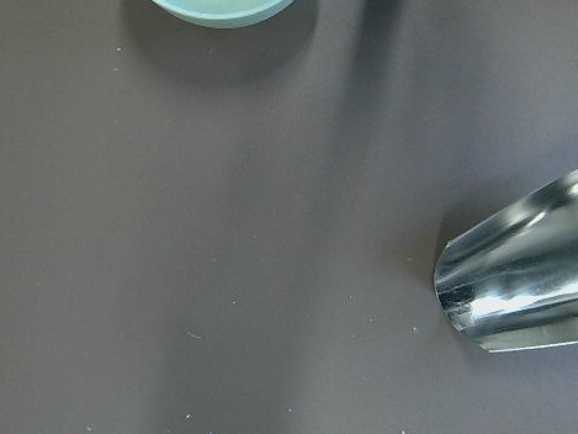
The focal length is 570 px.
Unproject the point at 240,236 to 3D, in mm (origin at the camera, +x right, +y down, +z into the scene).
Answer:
(-32, 12, 373)

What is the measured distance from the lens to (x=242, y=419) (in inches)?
14.27

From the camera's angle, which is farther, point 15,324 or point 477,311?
point 15,324

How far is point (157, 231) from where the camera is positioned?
1.232ft

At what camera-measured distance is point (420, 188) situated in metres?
0.37

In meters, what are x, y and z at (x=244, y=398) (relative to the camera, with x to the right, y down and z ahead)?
(-0.028, 0.115, 0.364)

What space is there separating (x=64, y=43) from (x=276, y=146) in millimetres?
166

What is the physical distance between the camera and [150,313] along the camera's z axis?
37.1cm

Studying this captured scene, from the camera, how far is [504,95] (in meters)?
0.38

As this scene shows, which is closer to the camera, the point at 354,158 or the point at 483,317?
the point at 483,317

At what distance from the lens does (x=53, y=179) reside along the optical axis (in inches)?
15.02

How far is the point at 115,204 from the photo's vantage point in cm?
37.8

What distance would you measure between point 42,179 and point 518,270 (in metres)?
0.31

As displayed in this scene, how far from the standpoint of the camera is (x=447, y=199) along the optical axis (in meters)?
0.37

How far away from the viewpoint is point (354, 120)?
377 mm

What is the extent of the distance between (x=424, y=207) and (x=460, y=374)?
0.11 metres

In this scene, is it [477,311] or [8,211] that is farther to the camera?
[8,211]

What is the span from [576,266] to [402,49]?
0.17 m

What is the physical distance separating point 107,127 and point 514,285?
27.9cm

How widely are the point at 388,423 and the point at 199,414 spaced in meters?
0.12

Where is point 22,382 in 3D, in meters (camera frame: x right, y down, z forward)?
(-0.174, 0.108, 0.370)
